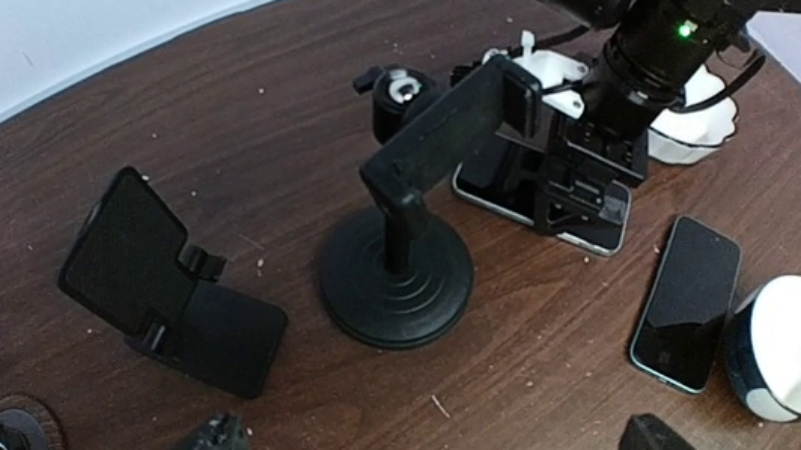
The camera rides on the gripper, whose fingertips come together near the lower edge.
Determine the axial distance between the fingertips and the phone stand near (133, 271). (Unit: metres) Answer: 0.120
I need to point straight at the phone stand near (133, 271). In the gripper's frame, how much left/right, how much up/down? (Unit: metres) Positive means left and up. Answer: 0.150, -0.045
